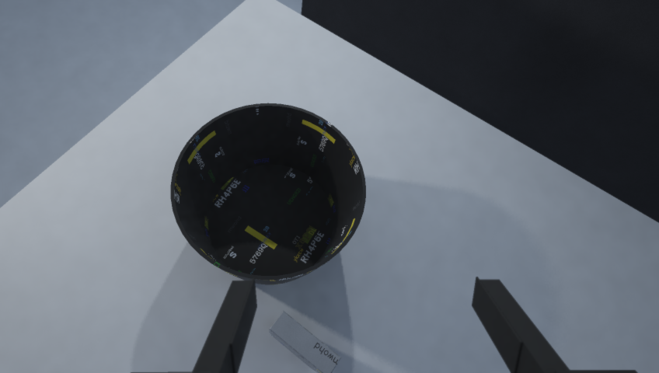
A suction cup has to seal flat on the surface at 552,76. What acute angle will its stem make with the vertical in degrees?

90 deg

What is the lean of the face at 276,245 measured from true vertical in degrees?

90 deg

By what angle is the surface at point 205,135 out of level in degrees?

85 deg

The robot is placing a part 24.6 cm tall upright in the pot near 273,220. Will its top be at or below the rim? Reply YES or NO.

NO

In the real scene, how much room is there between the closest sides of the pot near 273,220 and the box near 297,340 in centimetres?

2.7 cm

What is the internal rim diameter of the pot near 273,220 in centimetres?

18.5 cm

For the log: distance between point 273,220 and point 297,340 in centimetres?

19.1 cm

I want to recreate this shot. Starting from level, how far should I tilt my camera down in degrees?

65 deg

